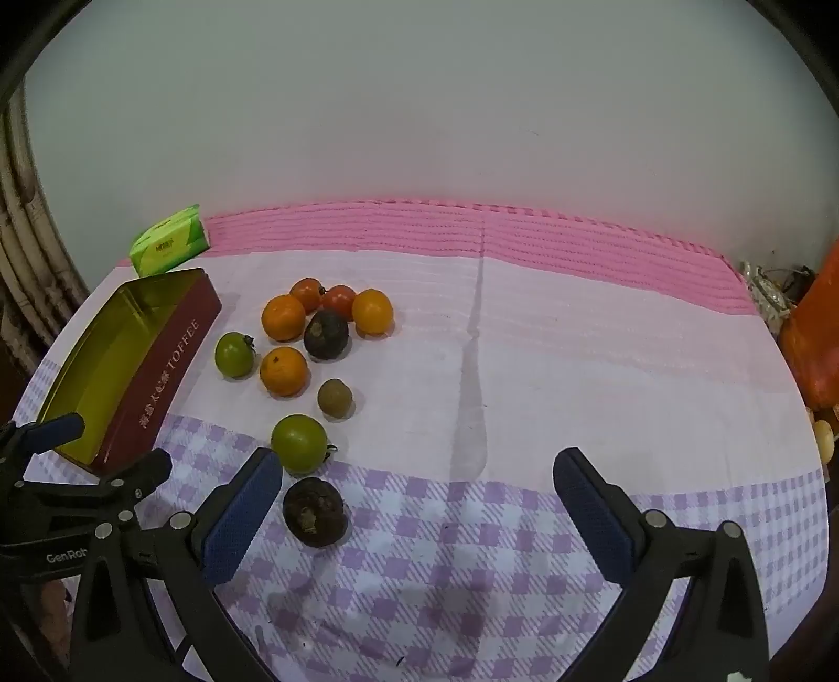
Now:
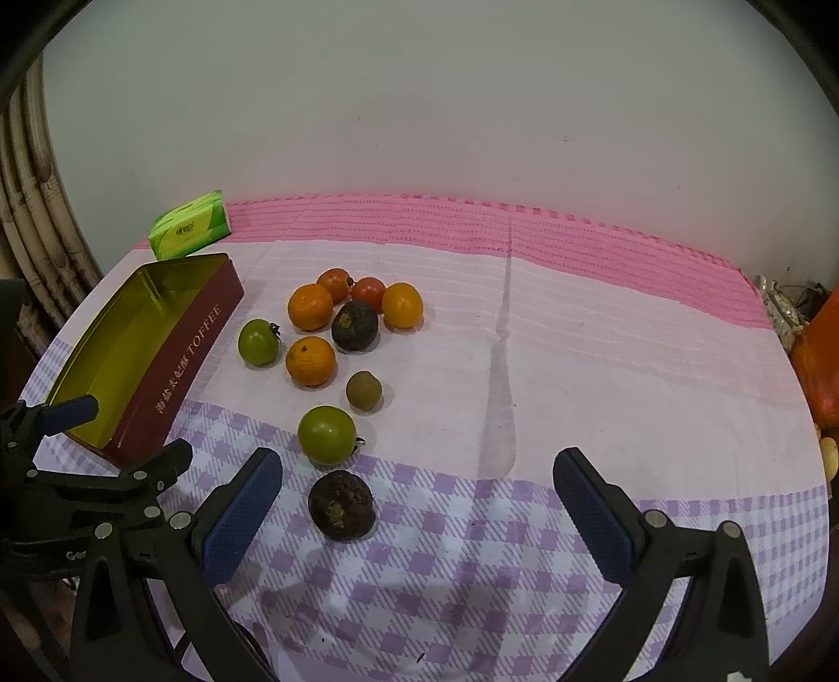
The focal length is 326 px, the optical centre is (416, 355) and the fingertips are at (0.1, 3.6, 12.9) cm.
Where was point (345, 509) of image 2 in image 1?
[316, 515]
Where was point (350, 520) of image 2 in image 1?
[321, 526]
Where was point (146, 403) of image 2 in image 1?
[129, 418]
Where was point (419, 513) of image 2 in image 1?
[392, 518]
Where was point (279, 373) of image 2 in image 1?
[254, 384]
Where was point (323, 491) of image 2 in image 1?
[294, 499]
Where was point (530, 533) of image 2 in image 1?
[505, 534]
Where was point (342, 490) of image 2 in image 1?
[312, 497]
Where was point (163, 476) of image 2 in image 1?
[139, 484]
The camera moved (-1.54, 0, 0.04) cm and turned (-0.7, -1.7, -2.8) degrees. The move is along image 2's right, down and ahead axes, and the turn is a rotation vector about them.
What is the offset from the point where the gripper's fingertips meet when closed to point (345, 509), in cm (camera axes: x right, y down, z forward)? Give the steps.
Match in image 1: (316, 515)
Lens distortion: too large to triangulate
Depth by eye ~ 15.5 cm
Right of the camera ~ -3.8 cm
Down from the camera ~ 8.1 cm
Offset = (right, down, depth) - fingertips = (-3.8, 8.1, 15.5) - (0.1, 3.6, 12.9) = (-3.9, 4.5, 2.6) cm
Between the fingers? no
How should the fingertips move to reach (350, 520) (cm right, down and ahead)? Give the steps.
Match in image 1: (321, 526)
Lens distortion: too large to triangulate
Depth by eye ~ 15.4 cm
Right of the camera ~ -3.5 cm
Down from the camera ~ 8.7 cm
Offset = (right, down, depth) - fingertips = (-3.5, 8.7, 15.4) - (0.1, 3.6, 12.9) = (-3.6, 5.1, 2.5) cm
Between the fingers? no
